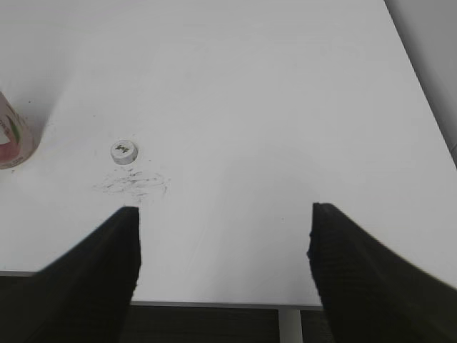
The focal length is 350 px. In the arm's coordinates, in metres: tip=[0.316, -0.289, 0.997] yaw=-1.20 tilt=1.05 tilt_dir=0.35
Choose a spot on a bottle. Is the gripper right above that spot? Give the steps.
Bottle: at (16, 138)
Where the gripper would land: (215, 340)
Error right in the picture ≈ -0.230 m
Error up in the picture ≈ 0.211 m
Picture right, in the arm's axes = (cos(yaw), sin(yaw)) = (cos(-1.20), sin(-1.20)) = (0.362, -0.932)
Picture up, in the arm's axes = (-sin(yaw), cos(yaw)) = (0.932, 0.362)
Move = error right · picture right + error up · picture up = -0.230 · (0.362, -0.932) + 0.211 · (0.932, 0.362) = (0.113, 0.291) m
New position = tip + move = (0.316, -0.289) + (0.113, 0.291) = (0.429, 0.002) m
Distance to move = √(0.113² + 0.291²) = 0.312 m
Lined up (within 0.02 m)? 0.312 ≥ 0.02, so no
